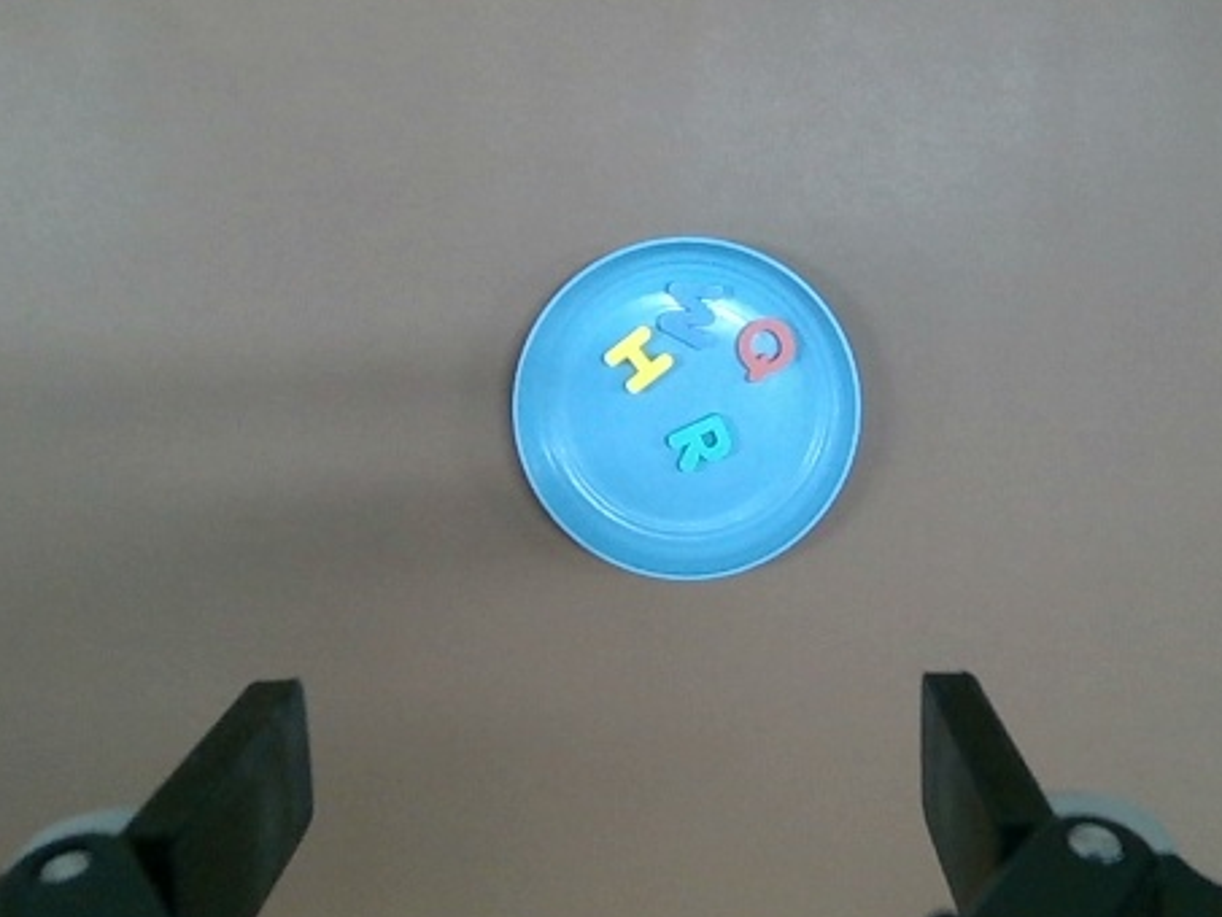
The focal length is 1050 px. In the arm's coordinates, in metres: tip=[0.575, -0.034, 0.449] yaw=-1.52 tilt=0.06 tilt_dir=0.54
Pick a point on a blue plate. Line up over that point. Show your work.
Blue plate: pixel (689, 384)
Going straight down, the gripper lands at: (680, 361)
Offset right in the image ≈ 0.004 m
Offset up in the image ≈ -0.013 m
Image right, in the arm's axes = (cos(yaw), sin(yaw)) = (cos(-1.52), sin(-1.52)) = (0.051, -0.999)
Image up, in the arm's axes = (-sin(yaw), cos(yaw)) = (0.999, 0.051)
Move = offset right · image right + offset up · image up = 0.004 · (0.051, -0.999) + (-0.013) · (0.999, 0.051) = (-0.013, -0.005) m
Goal = tip + move = (0.575, -0.034) + (-0.013, -0.005) = (0.562, -0.039) m
Distance to move = √((-0.013)² + (-0.005)²) = 0.014 m
Lined up before the move (within 0.02 m)? 0.014 < 0.02, so yes
